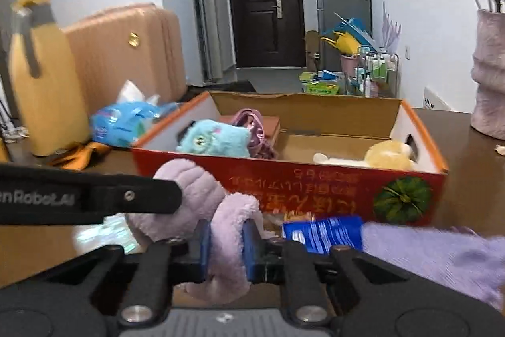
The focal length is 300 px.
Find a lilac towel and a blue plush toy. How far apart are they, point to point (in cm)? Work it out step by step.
Lilac towel: at (470, 264), depth ~ 15.5 cm
Blue plush toy: at (206, 137), depth ~ 34.3 cm
Gap across the image ~ 23.0 cm
Depth gap = 34.3 - 15.5 = 18.8 cm
Total distance = sqrt(gap across the image**2 + depth gap**2) = sqrt(23.0**2 + 18.8**2) = 29.7 cm
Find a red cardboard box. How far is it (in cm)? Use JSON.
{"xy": [341, 126], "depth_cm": 44.7}
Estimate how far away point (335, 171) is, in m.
0.246
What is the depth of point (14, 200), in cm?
7.7
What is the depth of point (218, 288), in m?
0.128
